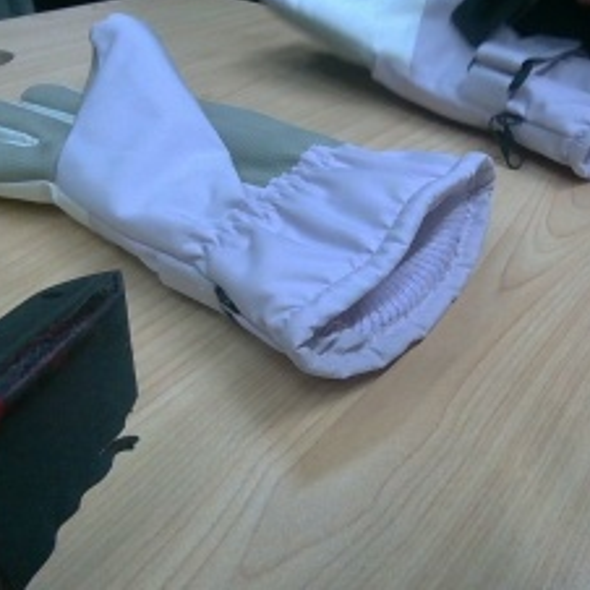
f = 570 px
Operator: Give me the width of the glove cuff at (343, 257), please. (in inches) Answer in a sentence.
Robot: The glove cuff at (343, 257) is roughly 2.8 inches across.
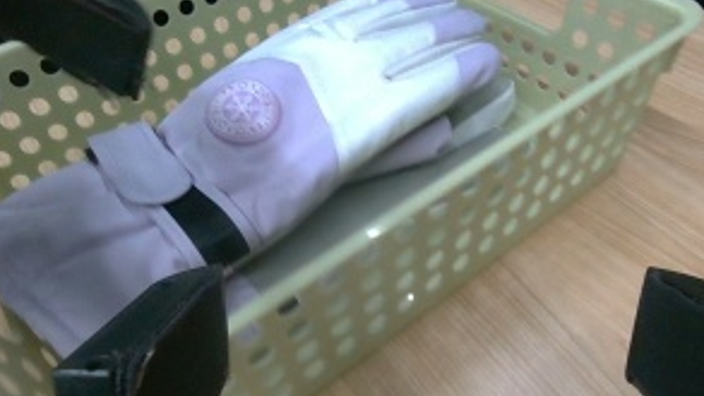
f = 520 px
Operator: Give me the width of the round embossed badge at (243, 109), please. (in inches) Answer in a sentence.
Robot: The round embossed badge at (243, 109) is roughly 1.1 inches across.
